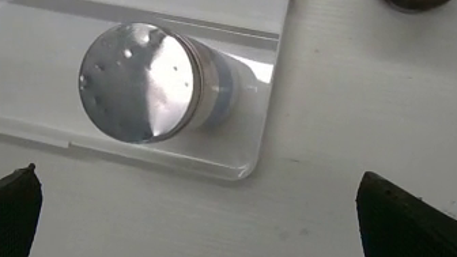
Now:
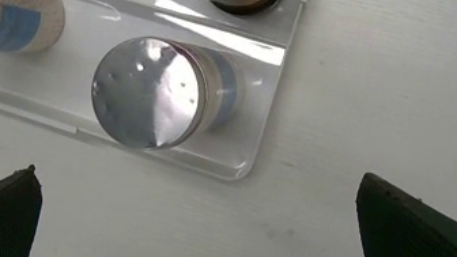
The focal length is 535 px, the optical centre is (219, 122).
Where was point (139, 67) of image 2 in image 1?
[127, 54]
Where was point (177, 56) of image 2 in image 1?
[167, 38]
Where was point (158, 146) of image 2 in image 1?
[154, 136]
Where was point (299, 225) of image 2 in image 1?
[312, 223]
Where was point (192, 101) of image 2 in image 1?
[187, 84]
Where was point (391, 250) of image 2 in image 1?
on the gripper
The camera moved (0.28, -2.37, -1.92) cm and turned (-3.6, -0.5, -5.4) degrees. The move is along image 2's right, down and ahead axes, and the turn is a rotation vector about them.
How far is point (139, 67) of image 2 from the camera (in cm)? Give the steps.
In image 1: (127, 54)
Lens distortion: small
With the camera's turn undone = (127, 54) rotated by (3.6, 0.5, 5.4) degrees = (139, 11)
Disparity in y = 11 - 67 = -56 px
Pixels from centre = 11 - 122 = -111 px
Depth = (focal length * move down - pixels from centre * move ahead) / disparity = (535 * (-2.37) - (-111) * (-1.92)) / (-56) = (-1267.95 - 213.12) / (-56) = -1481.07 / (-56) = 26.4 cm
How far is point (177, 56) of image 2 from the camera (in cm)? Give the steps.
In image 1: (167, 38)
Lens distortion: small
With the camera's turn undone = (167, 38) rotated by (3.6, 0.5, 5.4) degrees = (181, -1)
Disparity in y = -1 - 56 = -57 px
Pixels from centre = -1 - 122 = -123 px
Depth = (focal length * move down - pixels from centre * move ahead) / disparity = (535 * (-2.37) - (-123) * (-1.92)) / (-57) = (-1267.95 - 236.16) / (-57) = -1504.11 / (-57) = 26.4 cm
